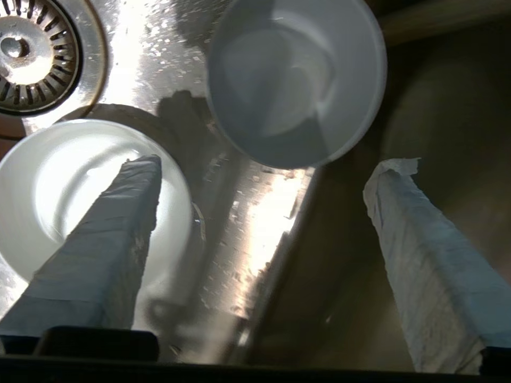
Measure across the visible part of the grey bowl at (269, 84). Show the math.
Real size ≈ 12.5 cm
Endpoints: (206, 84), (385, 84)
Apparent size = 385 - 206 = 179 px
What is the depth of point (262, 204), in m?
0.292
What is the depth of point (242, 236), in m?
0.296
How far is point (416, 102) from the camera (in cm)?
21.1
